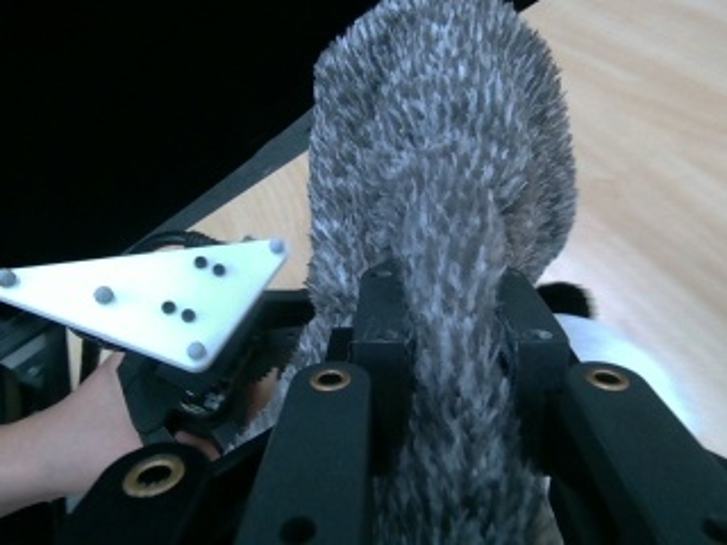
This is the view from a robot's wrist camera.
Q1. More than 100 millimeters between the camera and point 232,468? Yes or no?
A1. no

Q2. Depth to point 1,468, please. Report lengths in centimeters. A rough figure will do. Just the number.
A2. 24

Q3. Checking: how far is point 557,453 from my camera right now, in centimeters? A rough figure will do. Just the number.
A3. 7

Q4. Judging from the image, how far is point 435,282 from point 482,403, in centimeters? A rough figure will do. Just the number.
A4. 2

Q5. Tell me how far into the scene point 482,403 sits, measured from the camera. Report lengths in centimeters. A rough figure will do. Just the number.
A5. 7

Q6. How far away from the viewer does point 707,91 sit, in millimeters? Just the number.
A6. 315

